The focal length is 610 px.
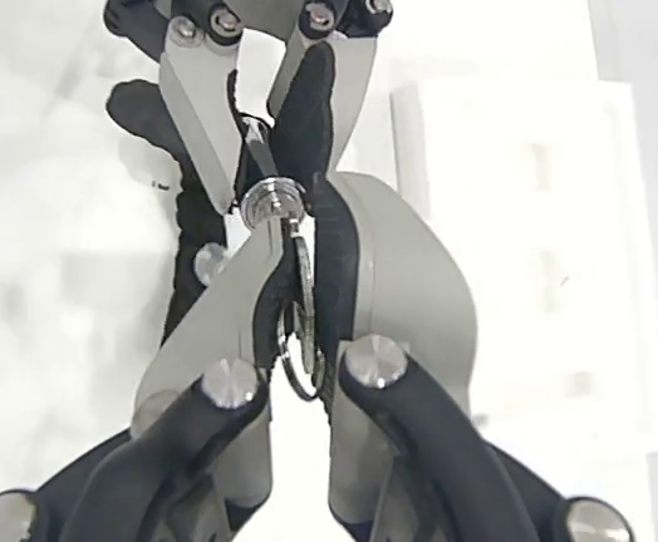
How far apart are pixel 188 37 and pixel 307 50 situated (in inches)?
1.41

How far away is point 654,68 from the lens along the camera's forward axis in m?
1.346

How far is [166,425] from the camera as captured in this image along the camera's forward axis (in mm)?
84

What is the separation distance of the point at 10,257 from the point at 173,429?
351 mm

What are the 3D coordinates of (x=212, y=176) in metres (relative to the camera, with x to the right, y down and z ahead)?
(-0.034, -0.027, 0.169)

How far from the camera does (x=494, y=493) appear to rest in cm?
7.3

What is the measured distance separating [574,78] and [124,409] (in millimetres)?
457

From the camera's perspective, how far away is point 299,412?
0.441 metres

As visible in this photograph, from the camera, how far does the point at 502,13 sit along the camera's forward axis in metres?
0.498

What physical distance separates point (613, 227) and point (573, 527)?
47.2cm

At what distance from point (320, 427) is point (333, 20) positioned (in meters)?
0.331

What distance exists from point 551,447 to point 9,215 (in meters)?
0.428

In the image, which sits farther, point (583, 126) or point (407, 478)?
point (583, 126)

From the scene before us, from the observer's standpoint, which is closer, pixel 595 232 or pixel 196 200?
pixel 196 200

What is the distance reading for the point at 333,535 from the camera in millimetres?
449

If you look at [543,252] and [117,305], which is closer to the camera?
[117,305]

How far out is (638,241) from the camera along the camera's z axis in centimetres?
49.3

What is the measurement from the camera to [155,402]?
0.093 m

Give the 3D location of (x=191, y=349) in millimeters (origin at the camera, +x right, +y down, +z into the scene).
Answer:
(-24, 13, 103)

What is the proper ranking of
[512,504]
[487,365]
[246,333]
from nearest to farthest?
[512,504]
[246,333]
[487,365]

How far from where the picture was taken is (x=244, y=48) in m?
0.427

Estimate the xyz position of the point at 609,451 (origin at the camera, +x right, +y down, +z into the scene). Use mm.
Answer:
(225, 146, 494)

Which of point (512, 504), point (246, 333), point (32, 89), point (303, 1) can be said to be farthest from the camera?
point (32, 89)
